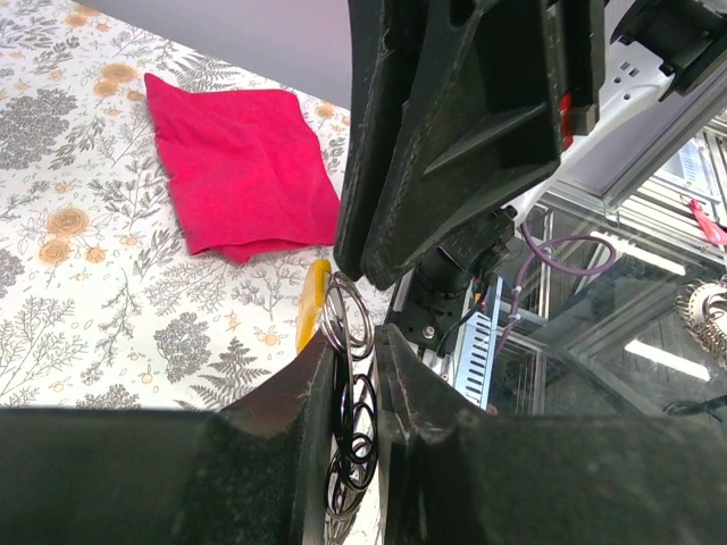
Along the camera's viewing axis, the spot at (486, 357) is 0.52 meters out.
Looking through the camera, the spot at (268, 282) is about 0.50 meters away.
As for the spot at (181, 360) and the spot at (618, 329), the farther away is the spot at (618, 329).
